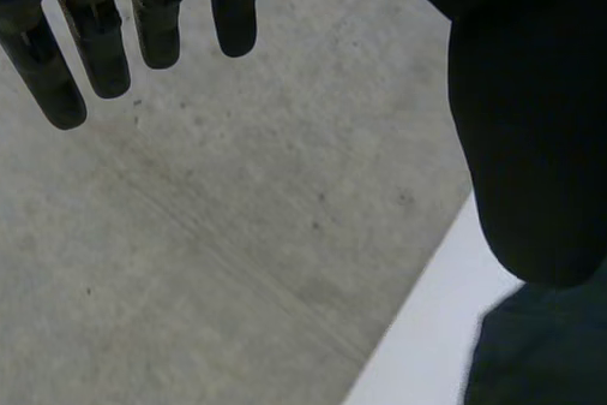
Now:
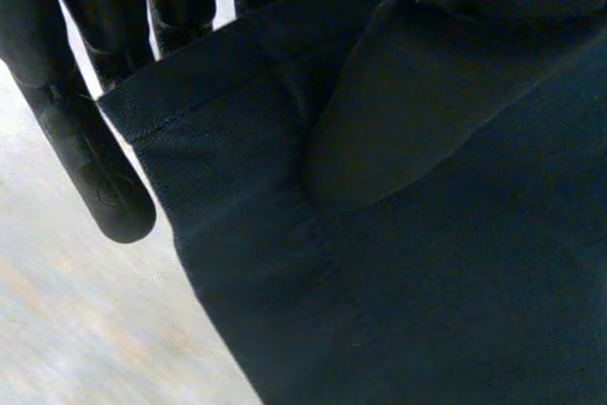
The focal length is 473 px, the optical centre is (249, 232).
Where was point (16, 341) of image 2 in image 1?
out of view
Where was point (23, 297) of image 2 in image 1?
out of view
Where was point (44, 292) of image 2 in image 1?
out of view
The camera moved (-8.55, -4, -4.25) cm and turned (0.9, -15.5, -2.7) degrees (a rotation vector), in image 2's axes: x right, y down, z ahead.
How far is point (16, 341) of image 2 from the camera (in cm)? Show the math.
In image 1: out of view, so can't triangulate
Depth by eye ≈ 60.4 cm
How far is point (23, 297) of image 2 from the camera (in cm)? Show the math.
In image 1: out of view, so can't triangulate
Depth by eye ≈ 61.5 cm
